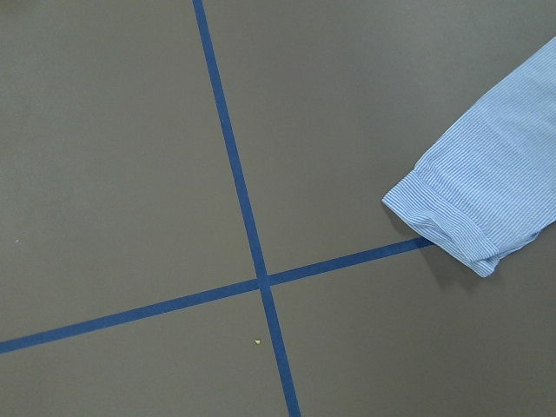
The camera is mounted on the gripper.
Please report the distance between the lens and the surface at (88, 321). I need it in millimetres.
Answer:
Maybe 368 mm.
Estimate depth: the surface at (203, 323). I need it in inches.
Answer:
Around 14.4 in.
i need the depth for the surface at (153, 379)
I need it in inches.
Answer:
Depth: 14.1 in.
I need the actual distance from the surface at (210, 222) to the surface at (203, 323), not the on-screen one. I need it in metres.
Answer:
I'd say 0.093 m.
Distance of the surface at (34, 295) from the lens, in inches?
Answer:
Depth: 14.7 in.
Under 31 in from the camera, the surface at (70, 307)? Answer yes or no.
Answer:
Yes.
